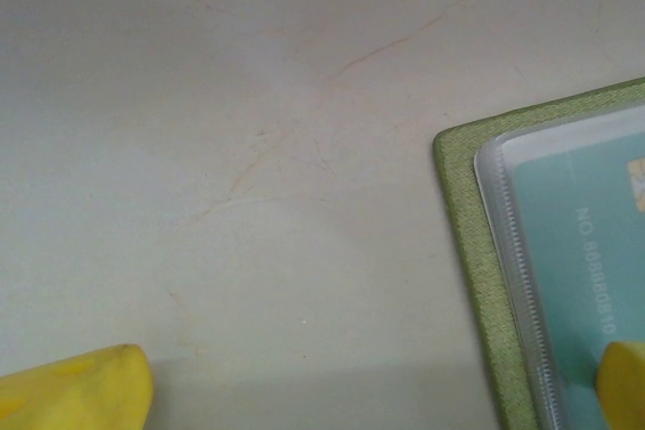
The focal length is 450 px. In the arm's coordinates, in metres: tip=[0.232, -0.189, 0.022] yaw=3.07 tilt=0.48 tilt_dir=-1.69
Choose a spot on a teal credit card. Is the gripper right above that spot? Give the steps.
Teal credit card: at (623, 215)
Spot straight below the gripper: (371, 353)
Gap right in the image ≈ 0.055 m
Gap up in the image ≈ 0.031 m
Image right, in the arm's axes = (cos(yaw), sin(yaw)) = (cos(3.07), sin(3.07)) = (-0.997, 0.072)
Image up, in the arm's axes = (-sin(yaw), cos(yaw)) = (-0.072, -0.997)
Move = gap right × image right + gap up × image up = 0.055 × (-0.997, 0.072) + 0.031 × (-0.072, -0.997) = (-0.057, -0.027) m
New position = tip + move = (0.232, -0.189) + (-0.057, -0.027) = (0.175, -0.216) m
Distance to move = √((-0.057)² + (-0.027)²) = 0.063 m
Lined up (within 0.02 m)? 0.063 ≥ 0.02, so no
